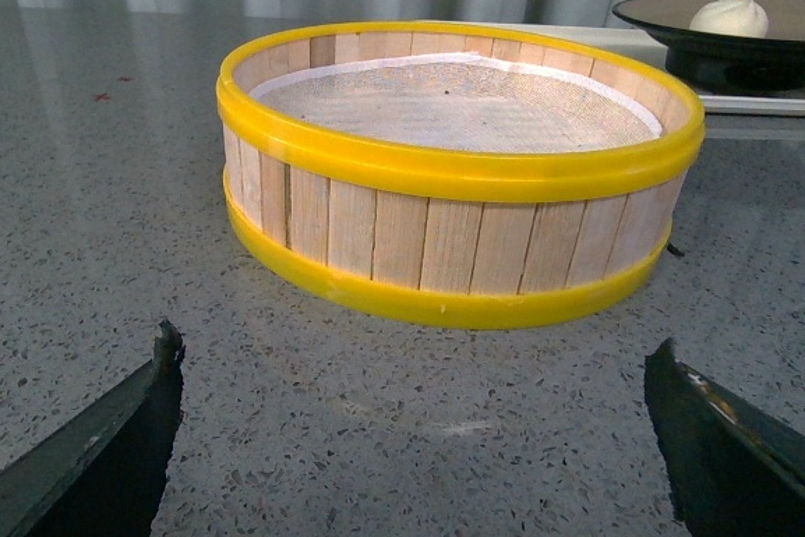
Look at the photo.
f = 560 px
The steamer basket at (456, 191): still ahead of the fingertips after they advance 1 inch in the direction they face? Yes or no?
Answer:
Yes.
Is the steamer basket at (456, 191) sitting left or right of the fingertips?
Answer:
Right.
